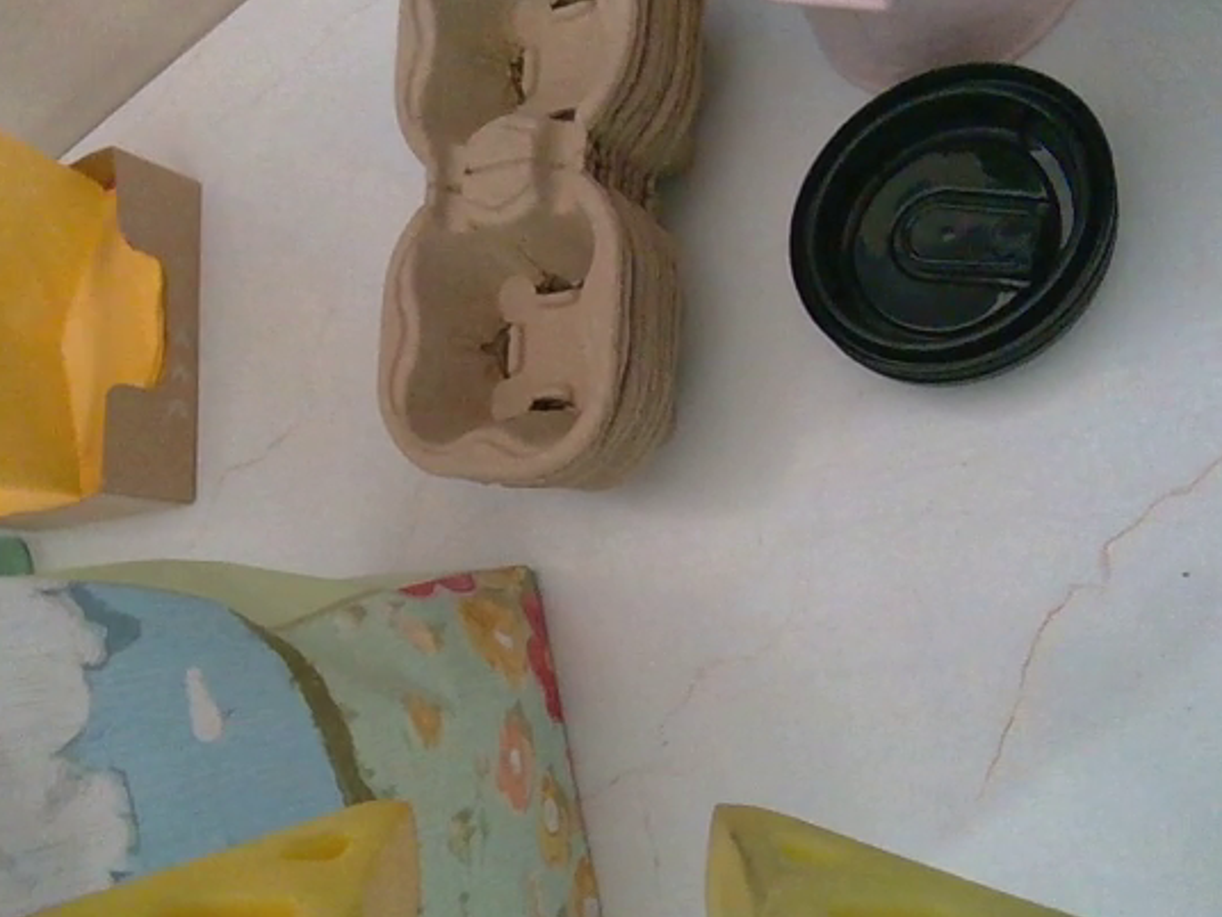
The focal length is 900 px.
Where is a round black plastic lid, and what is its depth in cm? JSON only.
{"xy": [956, 211], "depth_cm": 27.6}
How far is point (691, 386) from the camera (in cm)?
35.3
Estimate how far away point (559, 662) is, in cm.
38.0
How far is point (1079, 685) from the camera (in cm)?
26.9
